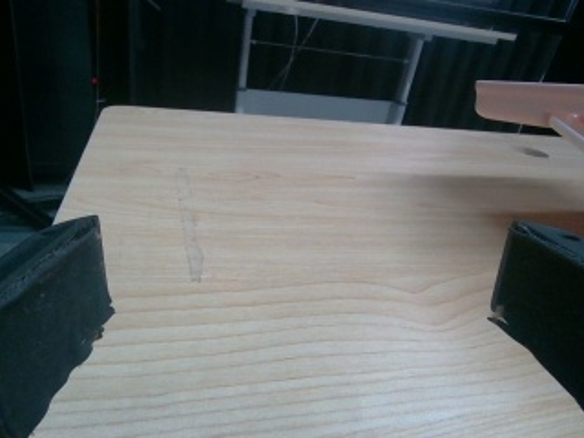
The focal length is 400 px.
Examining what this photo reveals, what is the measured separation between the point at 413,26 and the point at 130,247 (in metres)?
1.16

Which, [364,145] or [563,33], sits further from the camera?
[563,33]

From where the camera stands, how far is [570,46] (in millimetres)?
1553

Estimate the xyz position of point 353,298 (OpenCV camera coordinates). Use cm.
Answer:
(3.7, 4.9, 24.6)

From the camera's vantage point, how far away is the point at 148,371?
174mm

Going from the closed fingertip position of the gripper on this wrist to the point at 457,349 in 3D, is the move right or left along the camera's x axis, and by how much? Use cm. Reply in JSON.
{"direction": "right", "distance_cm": 8.9}

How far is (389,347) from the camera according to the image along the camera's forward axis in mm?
215

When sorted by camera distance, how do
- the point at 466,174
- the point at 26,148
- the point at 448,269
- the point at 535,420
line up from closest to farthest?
1. the point at 535,420
2. the point at 448,269
3. the point at 466,174
4. the point at 26,148

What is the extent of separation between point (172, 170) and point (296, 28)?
1.16 metres

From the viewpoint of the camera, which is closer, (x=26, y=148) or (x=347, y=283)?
(x=347, y=283)

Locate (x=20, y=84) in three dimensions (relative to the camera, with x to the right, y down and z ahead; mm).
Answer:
(-804, -399, 1103)

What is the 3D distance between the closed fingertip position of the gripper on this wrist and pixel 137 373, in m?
0.11

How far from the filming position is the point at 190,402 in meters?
0.17

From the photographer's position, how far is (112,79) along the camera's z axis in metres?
1.14

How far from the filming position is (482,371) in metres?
0.21

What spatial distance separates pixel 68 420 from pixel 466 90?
1.76 m

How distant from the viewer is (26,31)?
1.07m

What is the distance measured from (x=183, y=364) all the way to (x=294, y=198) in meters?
0.19

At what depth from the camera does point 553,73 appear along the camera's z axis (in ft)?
5.31

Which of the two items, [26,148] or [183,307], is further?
[26,148]

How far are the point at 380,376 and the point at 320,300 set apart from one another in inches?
2.28

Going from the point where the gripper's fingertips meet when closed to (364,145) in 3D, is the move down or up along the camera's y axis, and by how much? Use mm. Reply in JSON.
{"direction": "up", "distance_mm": 98}

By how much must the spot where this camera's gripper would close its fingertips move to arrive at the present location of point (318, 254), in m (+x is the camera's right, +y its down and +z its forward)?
(0.016, 0.019, 0.168)

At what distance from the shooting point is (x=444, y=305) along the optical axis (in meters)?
0.25

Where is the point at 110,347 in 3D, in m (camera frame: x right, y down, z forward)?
(-0.086, 0.061, 0.181)

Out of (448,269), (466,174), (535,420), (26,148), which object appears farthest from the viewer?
(26,148)

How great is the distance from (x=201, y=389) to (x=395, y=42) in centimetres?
152.8
